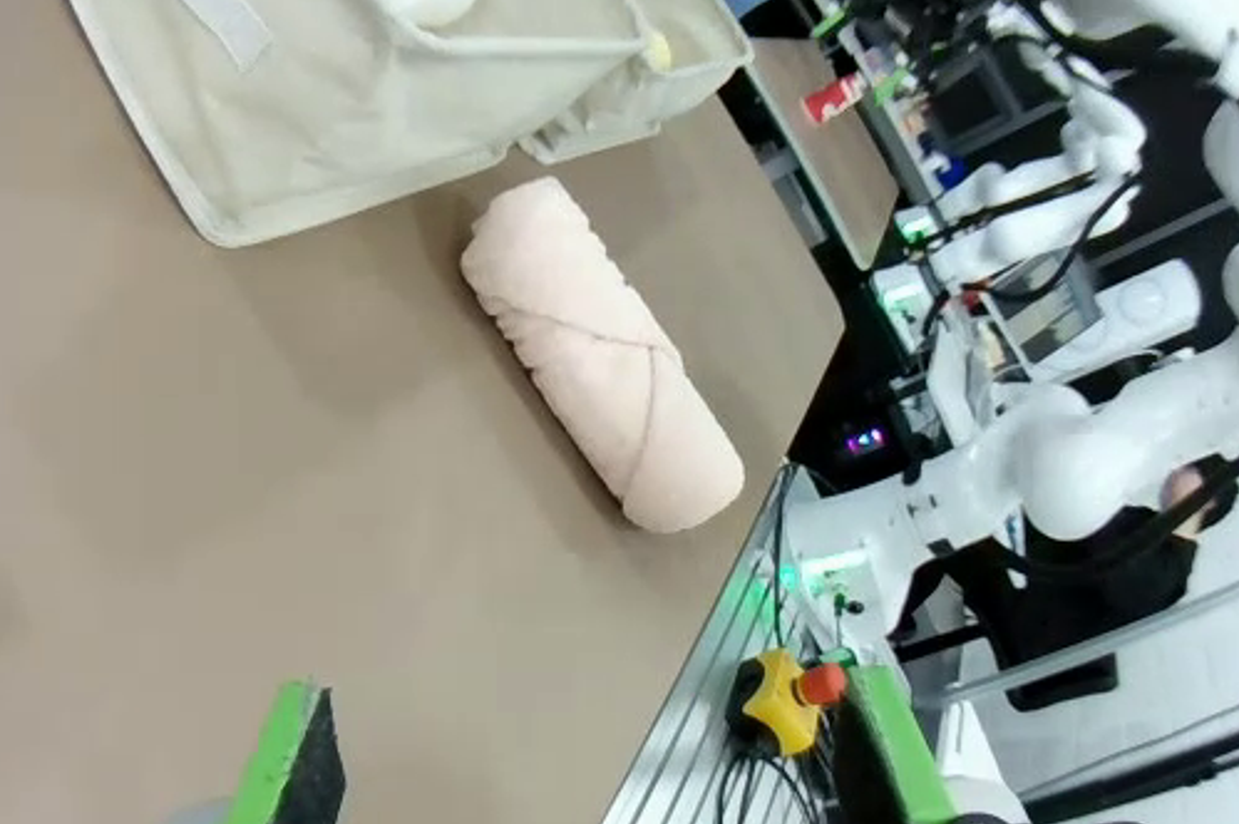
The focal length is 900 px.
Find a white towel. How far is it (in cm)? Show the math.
Position in the image: (607, 371)
Endpoints: (494, 202), (707, 516)
Size in the image = √((707 - 494)² + (516 - 202)²) = 379 px
Physical size ≈ 21.0 cm
Depth = focal length × physical size / size in the image = 900 × 21.0 / 379 = 49.9 cm
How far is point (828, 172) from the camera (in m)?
2.043
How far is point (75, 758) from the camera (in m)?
0.243
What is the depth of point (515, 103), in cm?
43.9
